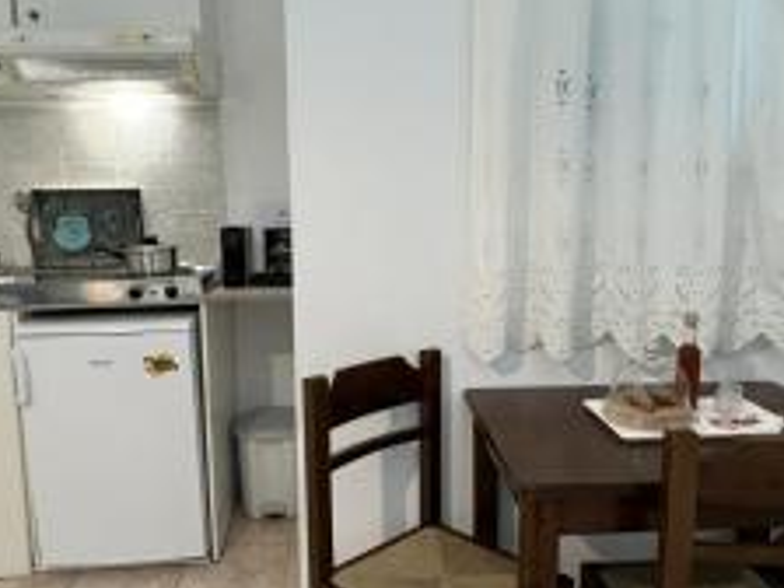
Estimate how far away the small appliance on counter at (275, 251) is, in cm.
283.2
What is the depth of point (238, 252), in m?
2.693
